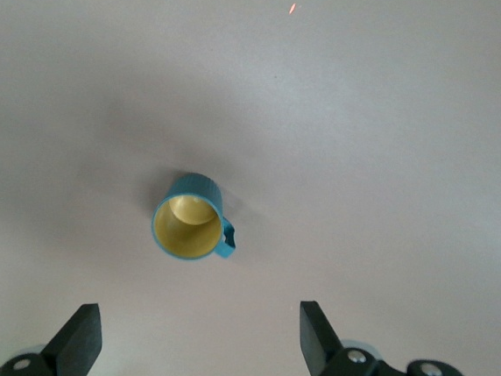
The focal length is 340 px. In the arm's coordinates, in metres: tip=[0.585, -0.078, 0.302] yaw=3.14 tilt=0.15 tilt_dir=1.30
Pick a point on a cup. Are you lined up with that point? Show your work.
Cup: at (190, 227)
Going straight down, the gripper lands at: (221, 170)
Gap right in the image ≈ -0.043 m
Gap up in the image ≈ -0.077 m
Image right, in the arm's axes = (cos(yaw), sin(yaw)) = (cos(3.14), sin(3.14)) = (-1.000, 0.002)
Image up, in the arm's axes = (-sin(yaw), cos(yaw)) = (-0.002, -1.000)
Move = gap right × image right + gap up × image up = -0.043 × (-1.000, 0.002) + (-0.077) × (-0.002, -1.000) = (0.043, 0.077) m
Goal = tip + move = (0.585, -0.078) + (0.043, 0.077) = (0.628, -0.001) m
Distance to move = √(0.043² + 0.077²) = 0.088 m
Lined up (within 0.02 m)? 0.088 ≥ 0.02, so no
